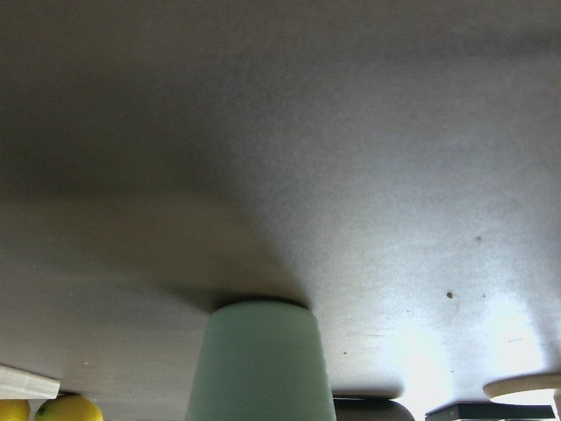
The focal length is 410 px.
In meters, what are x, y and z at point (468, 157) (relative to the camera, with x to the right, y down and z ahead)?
(0.046, -0.013, 0.100)

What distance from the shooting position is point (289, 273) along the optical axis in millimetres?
164

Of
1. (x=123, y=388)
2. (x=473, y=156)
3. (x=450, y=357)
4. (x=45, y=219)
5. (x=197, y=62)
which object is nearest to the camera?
(x=197, y=62)

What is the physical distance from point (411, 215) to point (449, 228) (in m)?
0.02

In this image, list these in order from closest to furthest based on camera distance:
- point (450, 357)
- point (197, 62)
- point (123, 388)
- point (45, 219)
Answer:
point (197, 62) → point (45, 219) → point (450, 357) → point (123, 388)

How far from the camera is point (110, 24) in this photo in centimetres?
6.9

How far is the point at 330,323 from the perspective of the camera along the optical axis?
225mm

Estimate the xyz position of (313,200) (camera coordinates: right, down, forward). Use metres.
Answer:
(0.009, -0.003, 0.117)

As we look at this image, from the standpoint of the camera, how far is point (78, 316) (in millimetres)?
215

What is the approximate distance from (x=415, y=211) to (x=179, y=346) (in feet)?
0.69

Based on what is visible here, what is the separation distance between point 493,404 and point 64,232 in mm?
614

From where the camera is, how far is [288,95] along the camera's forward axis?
0.272 feet

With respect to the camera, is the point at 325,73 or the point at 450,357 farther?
the point at 450,357

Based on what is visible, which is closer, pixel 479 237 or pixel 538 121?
pixel 538 121

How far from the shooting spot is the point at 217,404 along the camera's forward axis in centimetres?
16.0

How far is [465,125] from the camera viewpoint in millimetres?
91

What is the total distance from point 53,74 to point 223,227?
0.219 ft

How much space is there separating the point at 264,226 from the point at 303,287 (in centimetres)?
5.8

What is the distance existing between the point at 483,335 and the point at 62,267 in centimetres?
23.2

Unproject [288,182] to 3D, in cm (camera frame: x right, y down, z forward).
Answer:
(0.2, -0.7, 10.9)

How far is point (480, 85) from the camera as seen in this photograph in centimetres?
8.1

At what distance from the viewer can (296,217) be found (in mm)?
125
